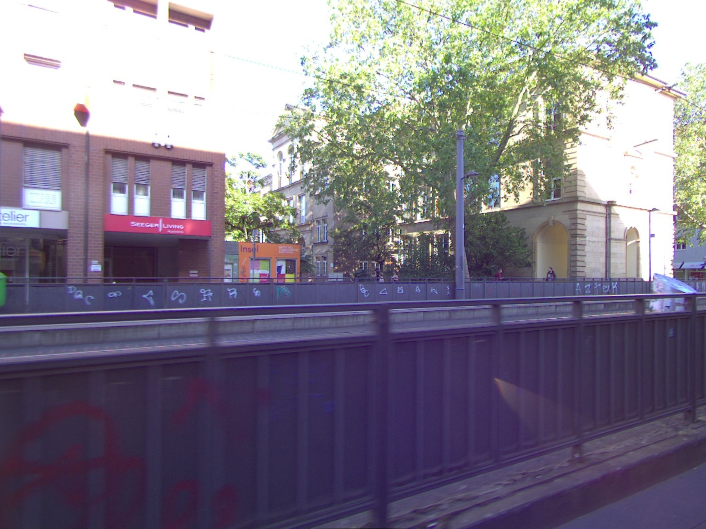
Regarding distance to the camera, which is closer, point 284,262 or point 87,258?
point 87,258

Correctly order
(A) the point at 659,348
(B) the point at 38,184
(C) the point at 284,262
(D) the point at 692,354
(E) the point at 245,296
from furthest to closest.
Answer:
(C) the point at 284,262, (B) the point at 38,184, (E) the point at 245,296, (D) the point at 692,354, (A) the point at 659,348

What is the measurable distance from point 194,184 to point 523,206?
23.3m

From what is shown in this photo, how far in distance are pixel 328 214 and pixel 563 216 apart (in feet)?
68.9

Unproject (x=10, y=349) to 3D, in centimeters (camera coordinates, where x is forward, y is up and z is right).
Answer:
(788, -144, -602)

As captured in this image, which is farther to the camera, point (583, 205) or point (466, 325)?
point (583, 205)

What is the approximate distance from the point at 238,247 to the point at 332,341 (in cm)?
1725

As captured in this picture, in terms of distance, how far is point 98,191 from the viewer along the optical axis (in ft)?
61.1

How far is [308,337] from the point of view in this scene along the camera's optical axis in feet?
30.6

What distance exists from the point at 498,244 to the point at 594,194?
7.93 m

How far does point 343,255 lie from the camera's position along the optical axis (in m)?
41.9

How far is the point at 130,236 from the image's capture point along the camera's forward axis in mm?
23462

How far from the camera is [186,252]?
23.2 meters

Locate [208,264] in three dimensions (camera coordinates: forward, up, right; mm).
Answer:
(24066, 7, -7895)

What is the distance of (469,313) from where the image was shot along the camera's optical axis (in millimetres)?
13573

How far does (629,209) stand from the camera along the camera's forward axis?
1241 inches

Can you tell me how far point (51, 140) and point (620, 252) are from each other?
34.4 meters

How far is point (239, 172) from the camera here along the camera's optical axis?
31.7 meters

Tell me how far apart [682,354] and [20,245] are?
24318 millimetres

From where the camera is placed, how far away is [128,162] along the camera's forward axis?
19.5 meters

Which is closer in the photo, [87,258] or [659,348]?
[659,348]

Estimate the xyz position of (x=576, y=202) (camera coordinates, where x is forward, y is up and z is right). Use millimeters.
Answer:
(29024, 4062, 15268)

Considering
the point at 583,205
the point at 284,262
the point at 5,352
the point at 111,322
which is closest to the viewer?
the point at 5,352
